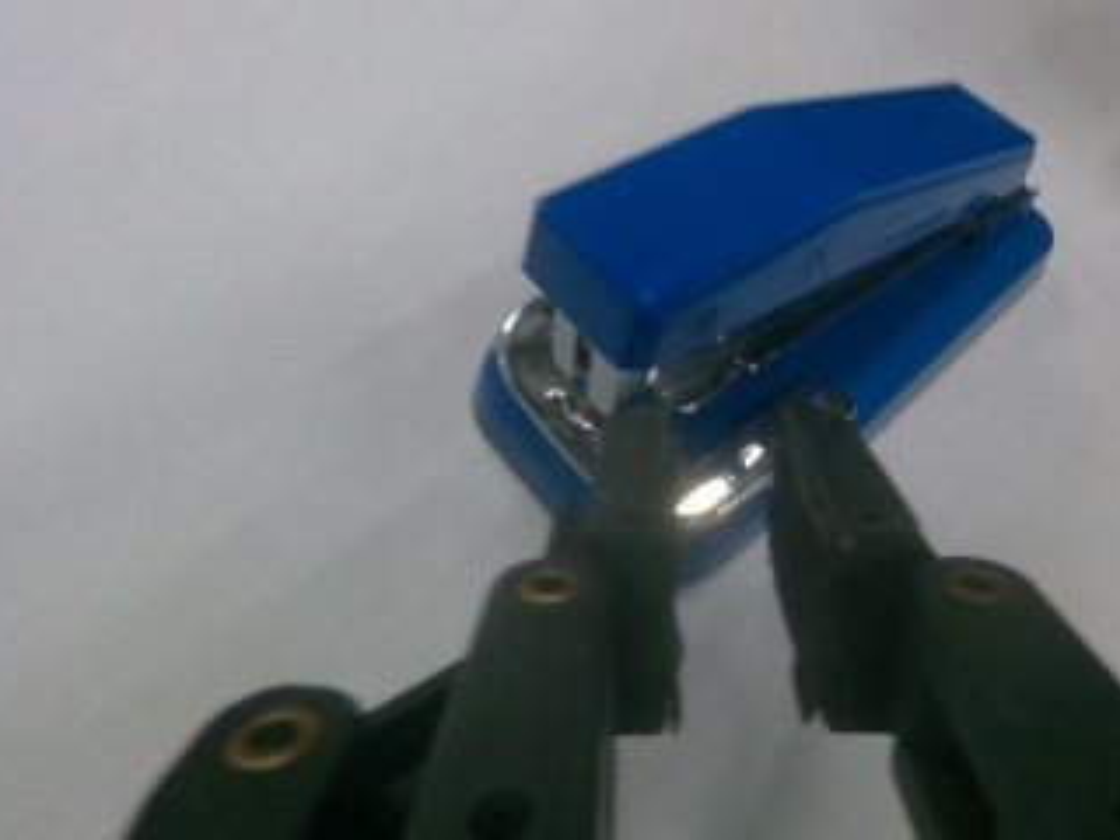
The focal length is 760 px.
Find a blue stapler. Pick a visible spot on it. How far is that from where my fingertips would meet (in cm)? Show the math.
Where the fingertips would meet: at (712, 471), depth ~ 11.4 cm
Blue stapler: at (778, 260), depth ~ 10.3 cm
Forward = object depth - fingertip depth = 10.3 - 11.4 = -1.1 cm
Right of the fingertips ~ 0.8 cm
Down from the fingertips ~ -2.9 cm
Straight-line distance = sqrt(forward**2 + right**2 + down**2) = sqrt((-1.1)**2 + 0.8**2 + (-2.9)**2) = 3.2 cm
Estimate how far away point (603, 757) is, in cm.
5.5
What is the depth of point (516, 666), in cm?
6.1
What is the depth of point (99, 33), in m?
0.18
